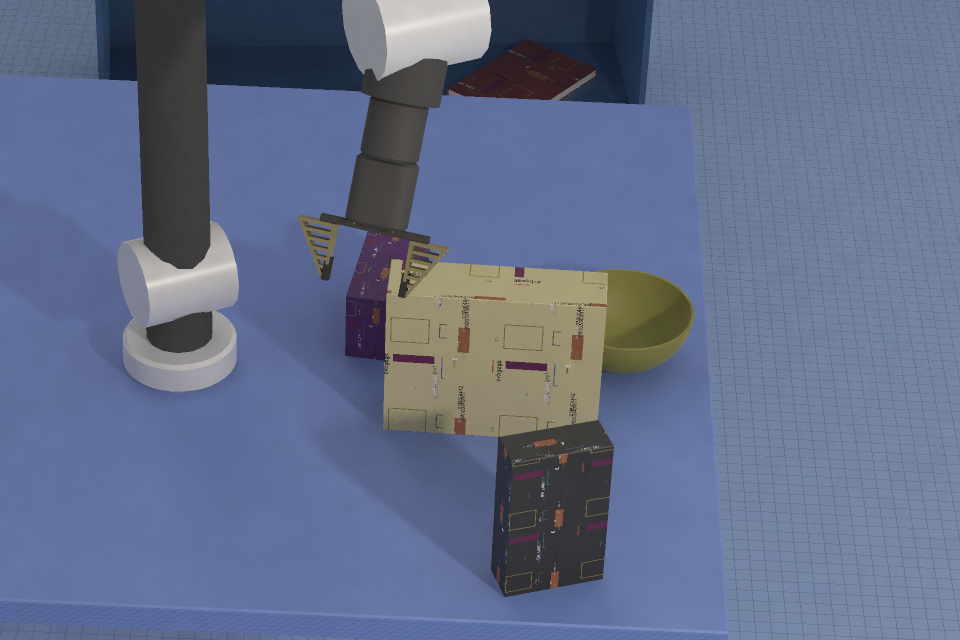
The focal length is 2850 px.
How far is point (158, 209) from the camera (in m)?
2.816
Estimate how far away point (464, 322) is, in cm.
279.7
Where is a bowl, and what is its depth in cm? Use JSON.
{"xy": [643, 321], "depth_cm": 302.8}
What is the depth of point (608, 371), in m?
2.954
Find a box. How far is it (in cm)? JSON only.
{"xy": [493, 349], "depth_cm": 281.4}
